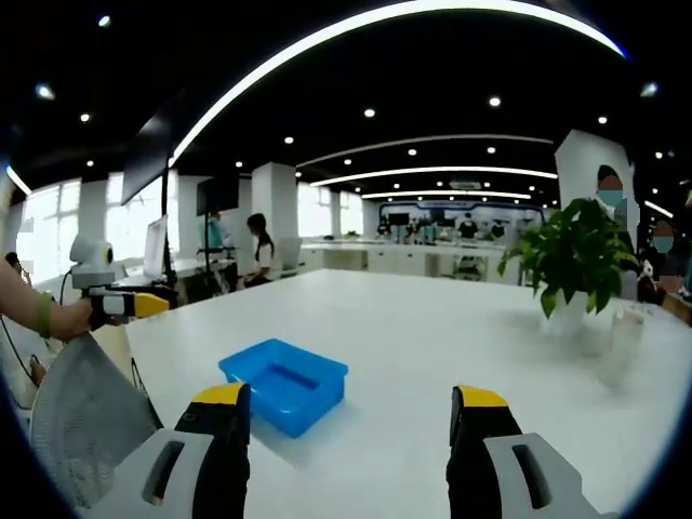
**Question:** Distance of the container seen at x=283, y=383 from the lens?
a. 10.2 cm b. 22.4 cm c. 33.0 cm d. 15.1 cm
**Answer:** c

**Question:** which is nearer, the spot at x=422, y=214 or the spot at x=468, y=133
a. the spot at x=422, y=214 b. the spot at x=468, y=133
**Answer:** b

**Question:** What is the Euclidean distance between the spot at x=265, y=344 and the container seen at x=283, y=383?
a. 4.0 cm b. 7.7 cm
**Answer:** b

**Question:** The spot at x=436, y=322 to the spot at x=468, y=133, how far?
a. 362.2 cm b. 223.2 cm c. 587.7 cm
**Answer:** a

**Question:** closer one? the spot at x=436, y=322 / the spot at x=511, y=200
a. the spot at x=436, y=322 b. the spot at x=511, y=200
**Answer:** a

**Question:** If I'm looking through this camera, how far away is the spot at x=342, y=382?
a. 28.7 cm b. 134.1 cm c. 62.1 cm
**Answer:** a

